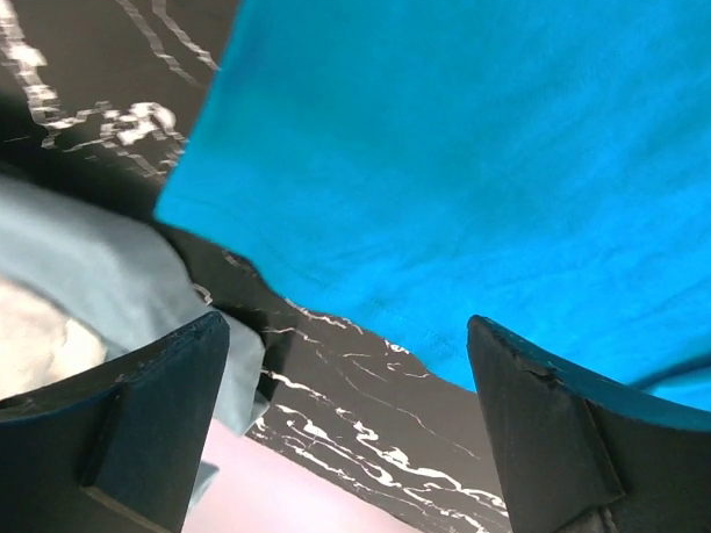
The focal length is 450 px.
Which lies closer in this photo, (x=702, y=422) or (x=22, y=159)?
(x=702, y=422)

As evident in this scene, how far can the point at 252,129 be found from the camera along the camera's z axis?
0.539 ft

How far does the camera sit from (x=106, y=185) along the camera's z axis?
215mm

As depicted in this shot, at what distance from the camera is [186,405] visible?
0.366 feet

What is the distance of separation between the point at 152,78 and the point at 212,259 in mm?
92

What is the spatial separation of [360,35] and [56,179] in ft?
0.580

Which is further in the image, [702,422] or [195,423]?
[195,423]

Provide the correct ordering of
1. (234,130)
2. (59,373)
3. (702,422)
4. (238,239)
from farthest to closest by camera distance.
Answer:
(59,373)
(238,239)
(234,130)
(702,422)

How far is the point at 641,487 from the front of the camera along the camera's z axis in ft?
0.204

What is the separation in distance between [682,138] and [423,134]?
0.241ft

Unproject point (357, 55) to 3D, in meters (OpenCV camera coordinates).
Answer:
(0.001, -0.065, 0.139)

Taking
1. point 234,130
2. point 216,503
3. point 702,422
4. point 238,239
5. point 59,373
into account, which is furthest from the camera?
point 216,503

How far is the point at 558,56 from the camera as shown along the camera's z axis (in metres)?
0.122

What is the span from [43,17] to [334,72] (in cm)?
11.3

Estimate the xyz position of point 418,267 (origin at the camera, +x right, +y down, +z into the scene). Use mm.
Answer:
(27, 0, 191)

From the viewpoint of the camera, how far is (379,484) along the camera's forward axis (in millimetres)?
366

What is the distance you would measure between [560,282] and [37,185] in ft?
0.833

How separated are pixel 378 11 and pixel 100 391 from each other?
11.9 centimetres

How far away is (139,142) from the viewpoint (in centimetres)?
19.0

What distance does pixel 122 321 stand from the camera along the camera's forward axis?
264 millimetres

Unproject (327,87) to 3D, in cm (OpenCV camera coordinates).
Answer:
(-0.9, -5.9, 14.8)

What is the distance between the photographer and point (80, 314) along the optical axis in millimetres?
265

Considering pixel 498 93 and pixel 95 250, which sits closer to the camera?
pixel 498 93
